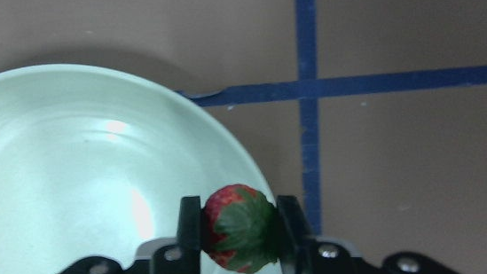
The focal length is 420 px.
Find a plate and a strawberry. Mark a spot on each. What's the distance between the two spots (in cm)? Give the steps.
Plate: at (54, 166), depth ≈ 21.8 cm
Strawberry: at (239, 217), depth ≈ 14.5 cm
Difference in the image plane ≈ 9.3 cm
Depth difference = 21.8 − 14.5 = 7.3 cm
Straight-line distance = √(difference in the image plane² + depth difference²) = √(9.3² + 7.3²) = 11.8 cm
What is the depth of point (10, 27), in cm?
20.2
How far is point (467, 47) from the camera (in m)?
0.204
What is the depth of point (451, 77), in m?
0.209
